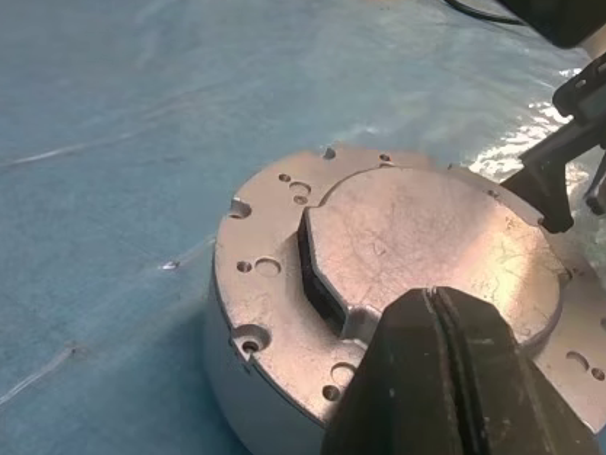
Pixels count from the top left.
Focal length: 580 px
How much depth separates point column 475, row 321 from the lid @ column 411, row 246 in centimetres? 4.4 cm
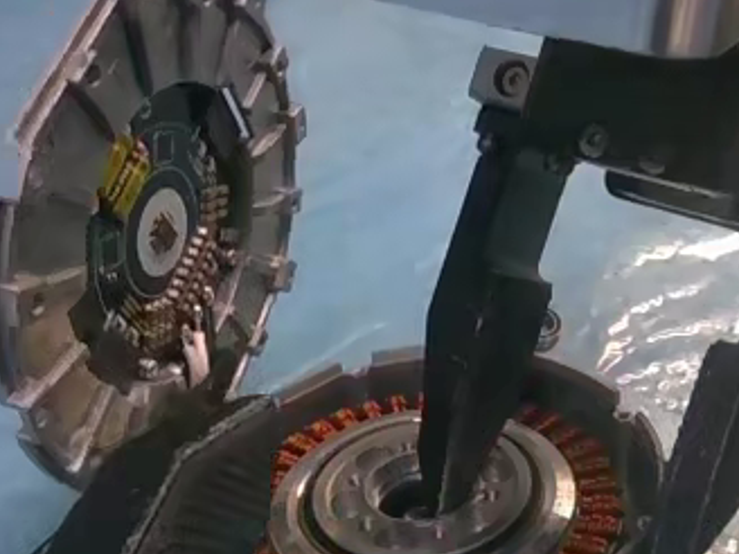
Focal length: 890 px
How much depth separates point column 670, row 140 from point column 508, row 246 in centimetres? 2.6 cm
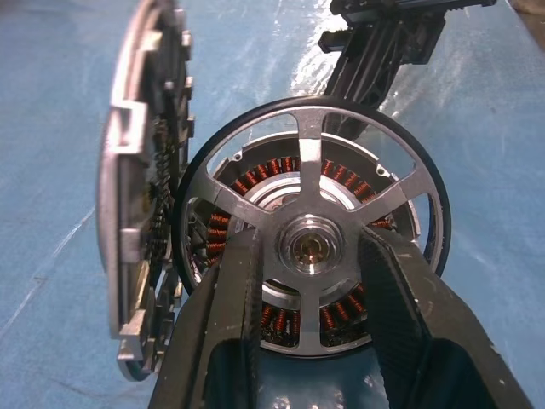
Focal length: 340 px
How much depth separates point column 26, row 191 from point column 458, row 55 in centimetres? 5.6 cm
